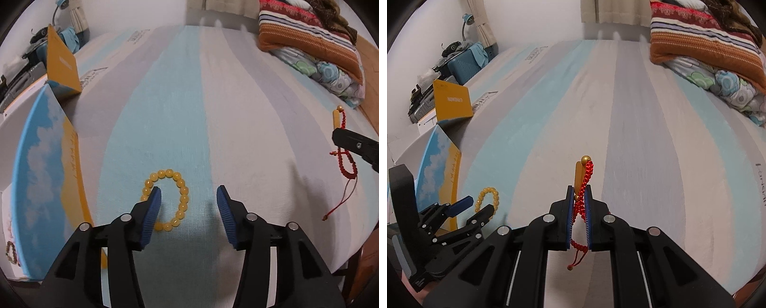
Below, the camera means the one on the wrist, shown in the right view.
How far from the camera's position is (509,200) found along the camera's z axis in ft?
0.744

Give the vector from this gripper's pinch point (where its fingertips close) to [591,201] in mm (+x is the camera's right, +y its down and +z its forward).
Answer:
(6, -6, -36)

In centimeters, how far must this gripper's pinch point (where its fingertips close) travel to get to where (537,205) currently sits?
12.5

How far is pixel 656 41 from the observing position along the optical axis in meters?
0.474

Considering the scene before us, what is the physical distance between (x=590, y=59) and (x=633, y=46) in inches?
15.25

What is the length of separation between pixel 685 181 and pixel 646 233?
227mm

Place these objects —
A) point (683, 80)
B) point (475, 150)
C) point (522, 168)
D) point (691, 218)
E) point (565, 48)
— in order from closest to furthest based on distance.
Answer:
point (691, 218) < point (522, 168) < point (475, 150) < point (683, 80) < point (565, 48)

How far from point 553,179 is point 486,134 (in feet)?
0.831

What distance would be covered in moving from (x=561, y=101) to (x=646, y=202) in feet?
1.098

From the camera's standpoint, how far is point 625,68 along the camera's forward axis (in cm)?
53.3

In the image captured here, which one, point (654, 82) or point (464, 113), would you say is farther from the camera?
point (654, 82)

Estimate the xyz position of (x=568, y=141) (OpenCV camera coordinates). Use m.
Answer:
(-0.024, -0.026, 0.296)

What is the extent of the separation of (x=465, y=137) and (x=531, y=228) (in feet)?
1.449

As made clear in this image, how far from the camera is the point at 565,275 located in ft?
0.501

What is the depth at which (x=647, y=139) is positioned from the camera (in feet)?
0.942

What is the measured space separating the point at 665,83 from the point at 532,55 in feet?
2.633

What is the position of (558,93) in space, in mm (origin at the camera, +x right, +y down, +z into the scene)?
(-70, -191, 429)

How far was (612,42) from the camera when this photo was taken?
753mm

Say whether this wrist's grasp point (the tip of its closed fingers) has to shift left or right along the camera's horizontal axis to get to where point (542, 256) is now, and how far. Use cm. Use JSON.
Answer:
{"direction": "left", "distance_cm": 1.7}

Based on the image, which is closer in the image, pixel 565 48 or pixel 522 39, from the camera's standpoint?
pixel 565 48

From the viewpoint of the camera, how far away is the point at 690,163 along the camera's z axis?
0.788ft

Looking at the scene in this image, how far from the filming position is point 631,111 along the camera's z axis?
34.9cm

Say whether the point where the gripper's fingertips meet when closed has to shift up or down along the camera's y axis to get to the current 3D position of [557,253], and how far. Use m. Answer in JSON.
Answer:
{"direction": "down", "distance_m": 0.108}

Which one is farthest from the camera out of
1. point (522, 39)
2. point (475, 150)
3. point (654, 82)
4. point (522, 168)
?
point (522, 39)

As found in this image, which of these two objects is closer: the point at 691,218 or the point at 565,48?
the point at 691,218

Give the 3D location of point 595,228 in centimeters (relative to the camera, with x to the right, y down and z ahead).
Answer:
(0.8, 3.9, 6.9)

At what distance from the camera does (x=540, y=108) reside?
38.5cm
